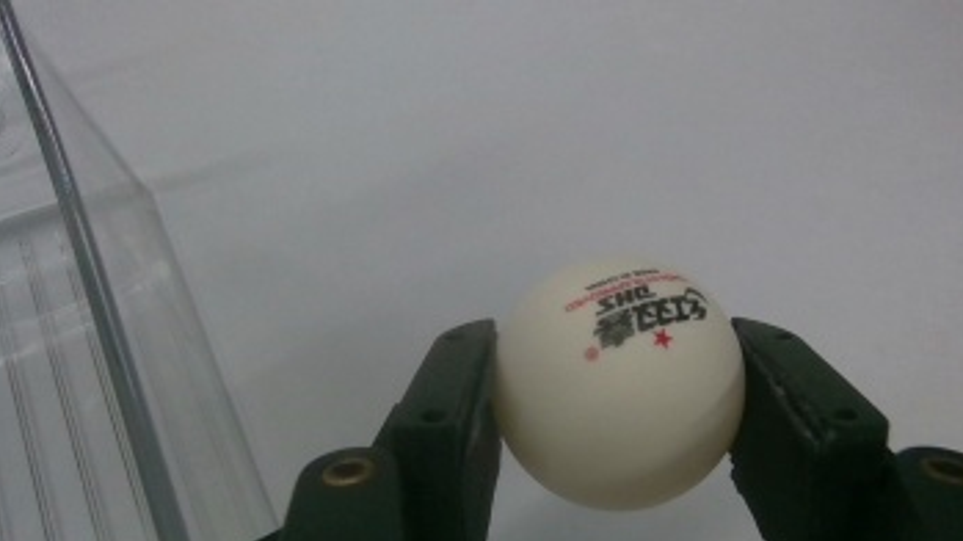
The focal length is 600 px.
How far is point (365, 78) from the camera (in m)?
0.232
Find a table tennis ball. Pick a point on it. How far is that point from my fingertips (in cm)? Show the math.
Where the fingertips would meet: at (609, 365), depth ~ 11.2 cm
Table tennis ball: at (622, 374), depth ~ 6.5 cm
Ahead = object depth - fingertip depth = 6.5 - 11.2 = -4.7 cm
Right of the fingertips ~ -0.3 cm
Down from the fingertips ~ -0.2 cm
Straight-line distance = sqrt(ahead**2 + right**2 + down**2) = sqrt((-4.7)**2 + (-0.3)**2 + (-0.2)**2) = 4.7 cm
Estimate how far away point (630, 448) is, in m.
0.071
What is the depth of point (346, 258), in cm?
19.4
